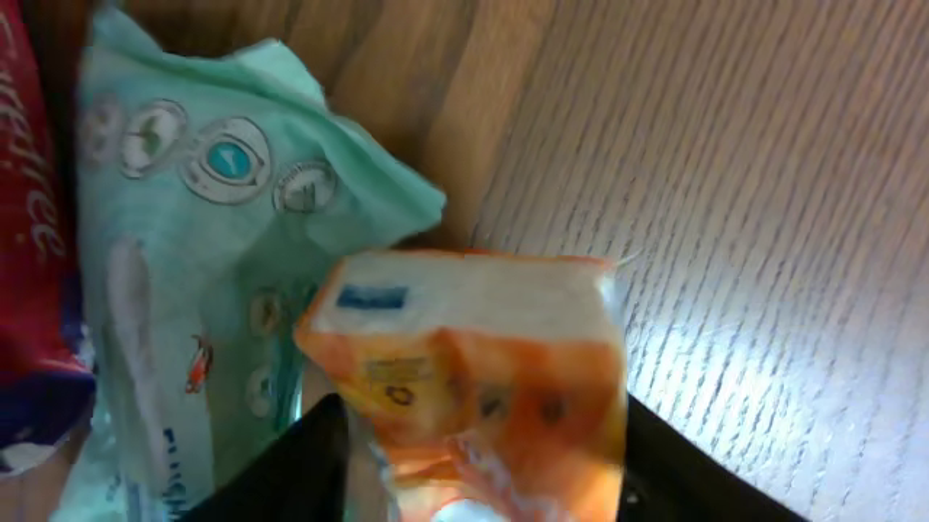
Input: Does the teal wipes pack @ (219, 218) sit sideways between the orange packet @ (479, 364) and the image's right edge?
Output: No
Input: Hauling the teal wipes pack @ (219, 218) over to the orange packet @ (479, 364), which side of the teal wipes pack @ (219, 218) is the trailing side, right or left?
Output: Left
